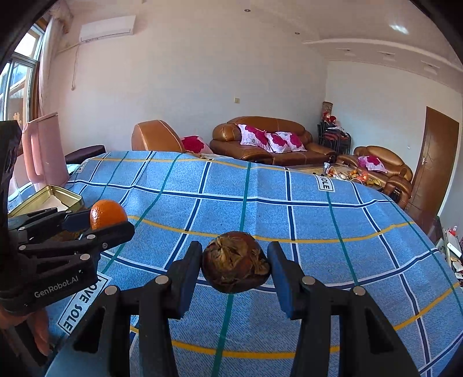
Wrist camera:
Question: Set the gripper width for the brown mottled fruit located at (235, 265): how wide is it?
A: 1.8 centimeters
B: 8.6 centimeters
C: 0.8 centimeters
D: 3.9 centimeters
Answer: D

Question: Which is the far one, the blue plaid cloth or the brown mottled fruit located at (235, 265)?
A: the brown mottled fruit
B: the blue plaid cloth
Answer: B

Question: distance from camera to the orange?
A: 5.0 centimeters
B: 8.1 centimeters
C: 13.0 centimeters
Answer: C

